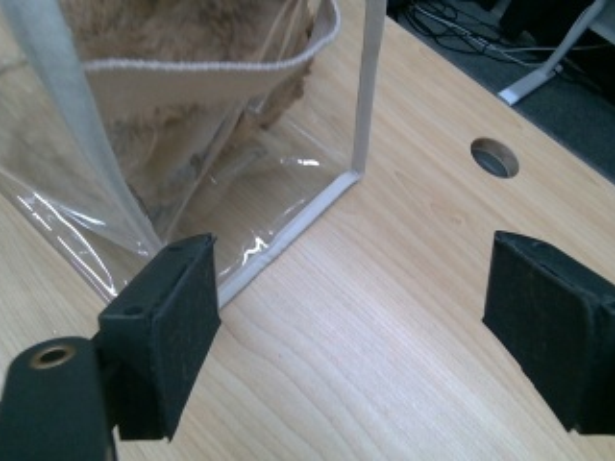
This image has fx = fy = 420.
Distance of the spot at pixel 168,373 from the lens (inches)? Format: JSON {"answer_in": 2.7}
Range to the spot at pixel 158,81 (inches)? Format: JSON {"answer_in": 4.8}
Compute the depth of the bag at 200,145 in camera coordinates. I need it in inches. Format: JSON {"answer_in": 7.4}
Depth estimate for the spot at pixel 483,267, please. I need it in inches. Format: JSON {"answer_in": 12.1}
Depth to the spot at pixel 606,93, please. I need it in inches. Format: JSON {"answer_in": 69.2}
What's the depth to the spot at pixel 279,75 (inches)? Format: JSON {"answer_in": 5.8}
